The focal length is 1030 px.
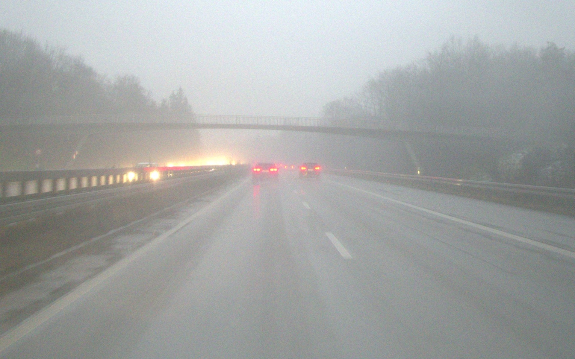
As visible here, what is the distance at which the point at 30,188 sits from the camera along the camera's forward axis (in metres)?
18.5

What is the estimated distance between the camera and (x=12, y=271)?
508 inches

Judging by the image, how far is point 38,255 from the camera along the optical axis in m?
14.8

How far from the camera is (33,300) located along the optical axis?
11469mm

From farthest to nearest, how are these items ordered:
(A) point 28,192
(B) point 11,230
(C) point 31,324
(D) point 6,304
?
(A) point 28,192
(B) point 11,230
(D) point 6,304
(C) point 31,324

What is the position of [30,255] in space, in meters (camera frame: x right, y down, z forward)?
(-3.65, 1.13, 14.68)

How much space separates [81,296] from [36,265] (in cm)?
186

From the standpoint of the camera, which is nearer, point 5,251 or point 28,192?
point 5,251

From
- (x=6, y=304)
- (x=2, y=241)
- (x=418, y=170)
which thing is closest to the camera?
(x=6, y=304)

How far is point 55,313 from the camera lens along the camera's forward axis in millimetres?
10274

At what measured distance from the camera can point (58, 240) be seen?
17032mm

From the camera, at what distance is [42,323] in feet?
31.9

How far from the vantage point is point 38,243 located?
16171 mm

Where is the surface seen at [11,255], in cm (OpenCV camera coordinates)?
(-378, 110, 1417)

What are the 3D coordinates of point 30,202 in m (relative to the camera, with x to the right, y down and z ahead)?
(-4.62, 0.48, 18.56)

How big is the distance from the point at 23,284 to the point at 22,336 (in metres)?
3.41

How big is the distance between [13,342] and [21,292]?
325cm

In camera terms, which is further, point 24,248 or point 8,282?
point 24,248

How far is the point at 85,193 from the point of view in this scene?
23.8 m

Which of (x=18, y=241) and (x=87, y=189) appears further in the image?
(x=87, y=189)

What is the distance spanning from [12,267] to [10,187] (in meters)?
4.47

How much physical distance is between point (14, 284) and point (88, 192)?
11.9 m

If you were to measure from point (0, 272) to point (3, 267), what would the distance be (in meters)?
0.55
